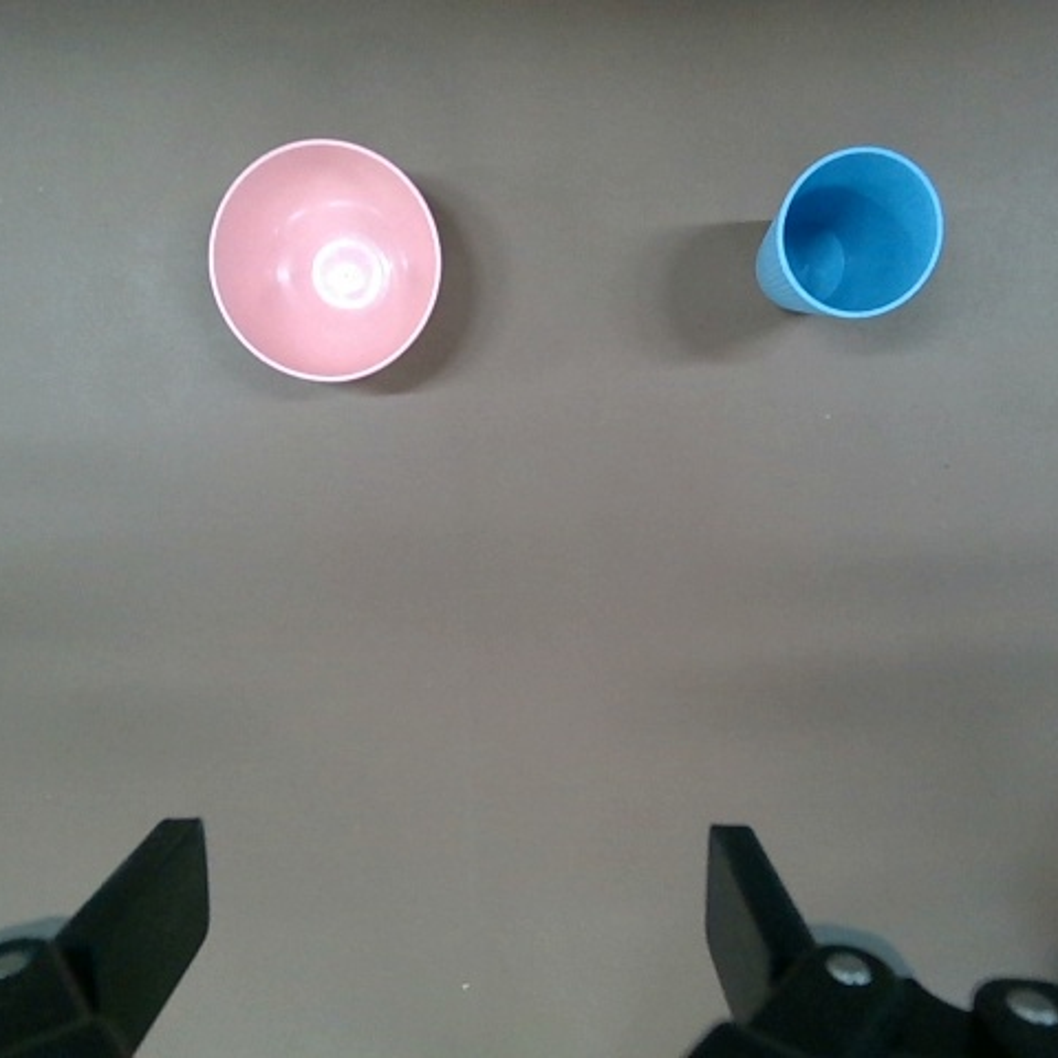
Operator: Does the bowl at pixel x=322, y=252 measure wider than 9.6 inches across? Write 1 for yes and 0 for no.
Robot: 0
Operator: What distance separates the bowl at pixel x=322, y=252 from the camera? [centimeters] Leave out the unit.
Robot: 52.9
